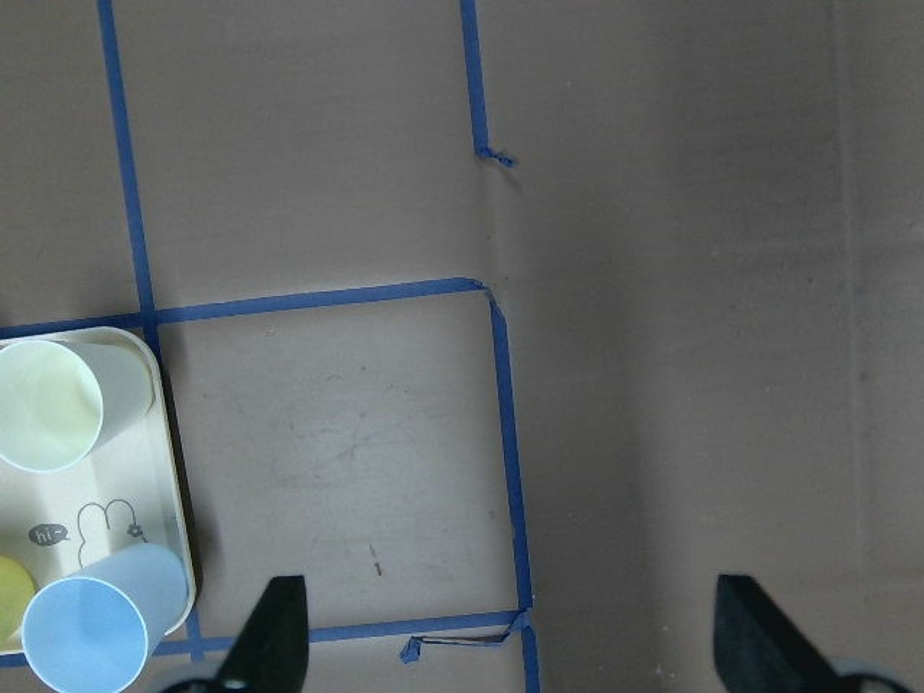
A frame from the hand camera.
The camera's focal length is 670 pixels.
claw alignment to the blue cup at (96, 637) (centimetres; count left and down as positive): (+26.3, +16.8)
lateral correction for the pale green cup at (49, 406): left
